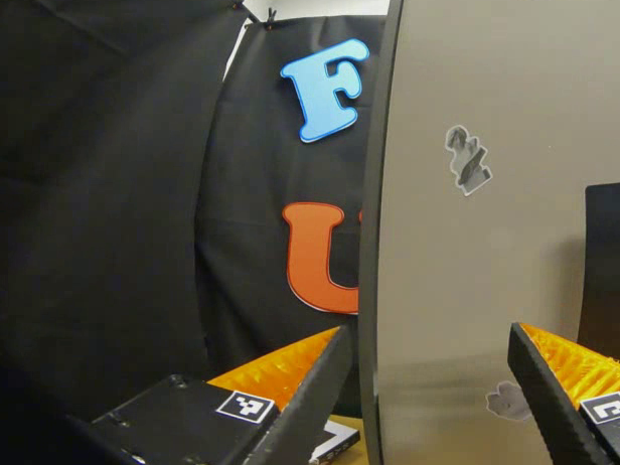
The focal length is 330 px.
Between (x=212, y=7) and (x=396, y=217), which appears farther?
(x=212, y=7)

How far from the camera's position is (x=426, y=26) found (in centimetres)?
28.4

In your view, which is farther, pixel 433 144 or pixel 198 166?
pixel 198 166

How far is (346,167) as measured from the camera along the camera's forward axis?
830 mm

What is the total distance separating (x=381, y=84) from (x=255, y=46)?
0.789m

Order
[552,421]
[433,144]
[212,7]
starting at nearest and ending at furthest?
[552,421]
[433,144]
[212,7]

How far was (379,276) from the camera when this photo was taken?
33.0 cm

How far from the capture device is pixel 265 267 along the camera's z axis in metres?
0.817

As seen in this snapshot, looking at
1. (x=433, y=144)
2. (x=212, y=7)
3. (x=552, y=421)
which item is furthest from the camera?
(x=212, y=7)

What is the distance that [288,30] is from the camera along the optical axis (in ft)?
2.939

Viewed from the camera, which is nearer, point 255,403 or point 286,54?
point 255,403

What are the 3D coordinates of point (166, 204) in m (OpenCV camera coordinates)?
(-0.371, -0.059, 0.754)

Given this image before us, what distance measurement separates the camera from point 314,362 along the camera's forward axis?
12.4cm

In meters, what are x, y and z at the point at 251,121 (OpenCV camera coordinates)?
(-0.187, -0.337, 0.860)

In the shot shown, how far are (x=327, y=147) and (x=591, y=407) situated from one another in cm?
85.5

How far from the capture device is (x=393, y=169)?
1.041 feet

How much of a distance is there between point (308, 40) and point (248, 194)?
1.915 ft

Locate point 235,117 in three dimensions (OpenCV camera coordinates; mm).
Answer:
(-237, -348, 856)

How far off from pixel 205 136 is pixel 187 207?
218 mm

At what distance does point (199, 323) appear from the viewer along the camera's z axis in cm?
82.2

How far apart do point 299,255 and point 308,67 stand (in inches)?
24.28

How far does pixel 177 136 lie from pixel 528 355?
85.6 centimetres

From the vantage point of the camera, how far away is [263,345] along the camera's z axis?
81.8 cm
